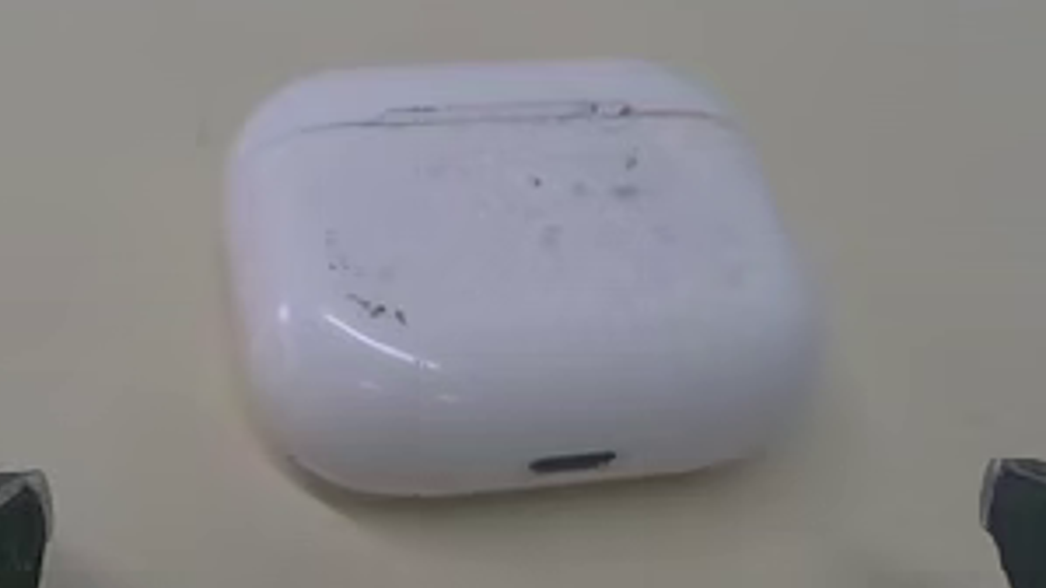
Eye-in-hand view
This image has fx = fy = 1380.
Would you mind estimating how wide the small glossy white earbud case is?
Answer: About 46 mm.
what depth is the small glossy white earbud case at
Answer: About 108 mm.
